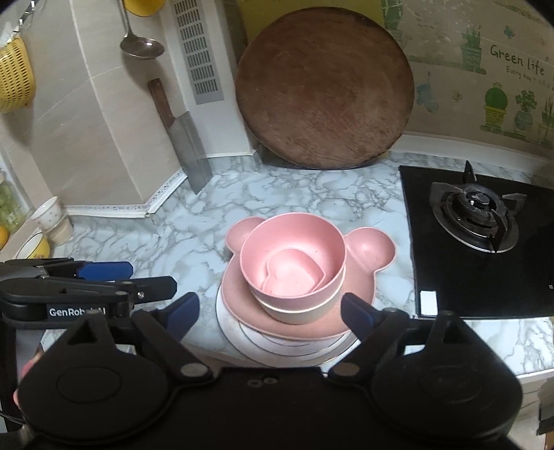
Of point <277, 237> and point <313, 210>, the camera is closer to point <277, 237>.
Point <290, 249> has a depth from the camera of 308 mm.
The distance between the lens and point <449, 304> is 281 mm.
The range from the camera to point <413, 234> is 392 mm.
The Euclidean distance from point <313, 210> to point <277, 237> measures 206 mm.
